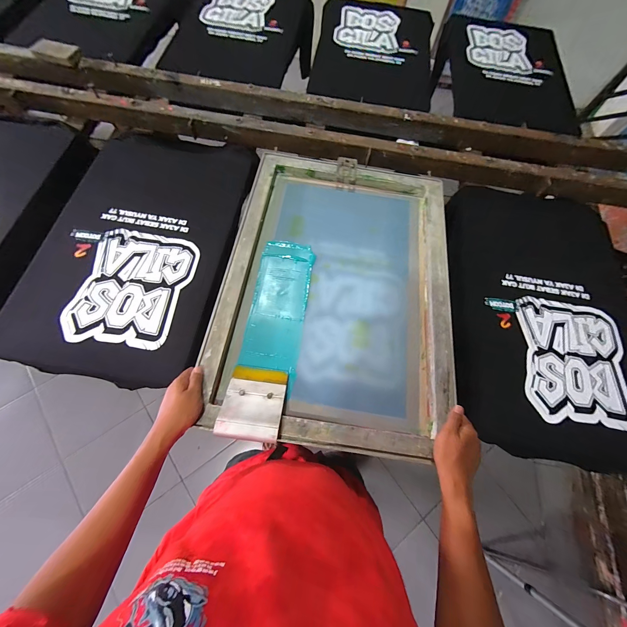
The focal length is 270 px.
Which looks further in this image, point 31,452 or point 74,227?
point 31,452

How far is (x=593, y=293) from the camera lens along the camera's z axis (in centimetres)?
64.5

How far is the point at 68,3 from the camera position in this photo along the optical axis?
35.76 inches

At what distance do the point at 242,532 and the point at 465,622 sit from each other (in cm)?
29.6

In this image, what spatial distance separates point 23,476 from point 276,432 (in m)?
1.511

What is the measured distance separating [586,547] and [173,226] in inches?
82.09

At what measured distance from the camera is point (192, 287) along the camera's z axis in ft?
1.935

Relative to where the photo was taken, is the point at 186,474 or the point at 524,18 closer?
the point at 186,474

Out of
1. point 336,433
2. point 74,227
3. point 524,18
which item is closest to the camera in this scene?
point 336,433

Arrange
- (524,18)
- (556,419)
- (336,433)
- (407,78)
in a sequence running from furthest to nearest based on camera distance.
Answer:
(524,18) → (407,78) → (556,419) → (336,433)

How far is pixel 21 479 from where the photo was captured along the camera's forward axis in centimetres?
116.4

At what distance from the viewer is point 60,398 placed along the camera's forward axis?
1.295 metres

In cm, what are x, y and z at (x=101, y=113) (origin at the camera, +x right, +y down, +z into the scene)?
(-61.0, -57.7, 76.8)

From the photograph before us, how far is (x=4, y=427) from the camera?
123.9 cm

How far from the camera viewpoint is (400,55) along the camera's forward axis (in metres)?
0.920

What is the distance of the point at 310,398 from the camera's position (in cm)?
49.8

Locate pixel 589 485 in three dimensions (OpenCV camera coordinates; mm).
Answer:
(1294, 807, 1252)

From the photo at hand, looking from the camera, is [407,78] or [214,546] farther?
[407,78]

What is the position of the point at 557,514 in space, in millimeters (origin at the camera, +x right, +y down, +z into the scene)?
(1212, 999, 1327)

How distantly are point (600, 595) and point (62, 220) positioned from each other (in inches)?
91.04

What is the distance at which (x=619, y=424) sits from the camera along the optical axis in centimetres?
52.4

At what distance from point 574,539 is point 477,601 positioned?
5.070ft

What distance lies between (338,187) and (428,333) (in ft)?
1.451
